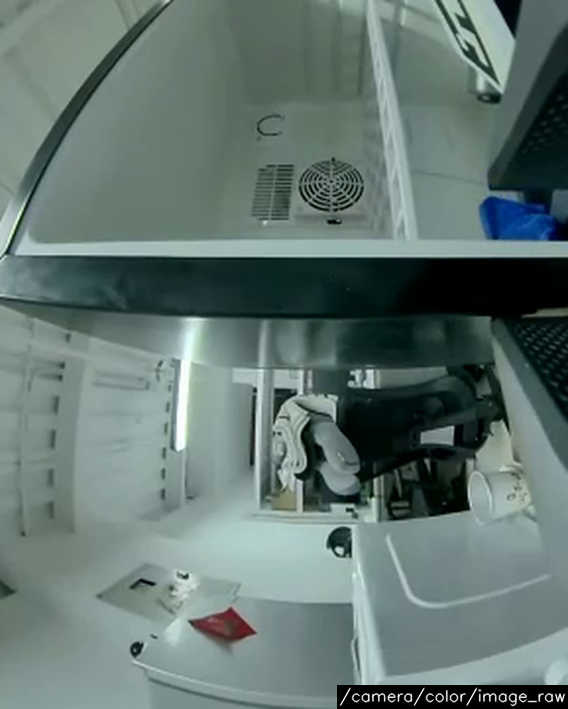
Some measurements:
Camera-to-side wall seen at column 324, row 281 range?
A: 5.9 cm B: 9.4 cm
B: 9.4 cm
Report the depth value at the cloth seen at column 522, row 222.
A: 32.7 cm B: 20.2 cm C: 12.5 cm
C: 12.5 cm
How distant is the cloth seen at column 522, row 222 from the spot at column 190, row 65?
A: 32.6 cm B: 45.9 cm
A: 32.6 cm
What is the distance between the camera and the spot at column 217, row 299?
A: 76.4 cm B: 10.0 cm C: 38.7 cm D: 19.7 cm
B: 10.0 cm
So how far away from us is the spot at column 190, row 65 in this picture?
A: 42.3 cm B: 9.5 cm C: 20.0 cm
C: 20.0 cm
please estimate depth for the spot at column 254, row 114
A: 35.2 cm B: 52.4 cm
A: 35.2 cm
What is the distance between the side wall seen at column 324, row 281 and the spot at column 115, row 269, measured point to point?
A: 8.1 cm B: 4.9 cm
A: 8.1 cm
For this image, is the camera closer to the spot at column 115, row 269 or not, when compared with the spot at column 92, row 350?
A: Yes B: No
A: Yes
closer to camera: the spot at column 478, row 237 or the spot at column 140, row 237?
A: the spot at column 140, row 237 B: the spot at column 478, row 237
A: the spot at column 140, row 237
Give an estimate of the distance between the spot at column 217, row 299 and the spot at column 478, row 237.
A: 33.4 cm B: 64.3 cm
A: 33.4 cm
